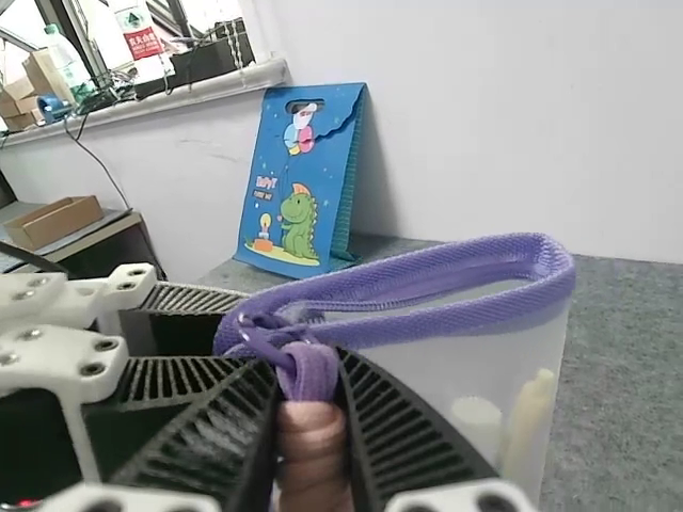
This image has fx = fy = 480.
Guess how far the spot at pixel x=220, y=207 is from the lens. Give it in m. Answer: 0.941 m
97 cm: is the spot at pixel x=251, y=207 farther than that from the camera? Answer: No
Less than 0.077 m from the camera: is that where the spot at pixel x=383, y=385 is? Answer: No
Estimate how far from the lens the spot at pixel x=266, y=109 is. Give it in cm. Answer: 70.5 cm
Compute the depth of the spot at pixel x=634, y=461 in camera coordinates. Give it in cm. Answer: 30.2 cm
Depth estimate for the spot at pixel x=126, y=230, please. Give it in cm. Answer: 124.8 cm
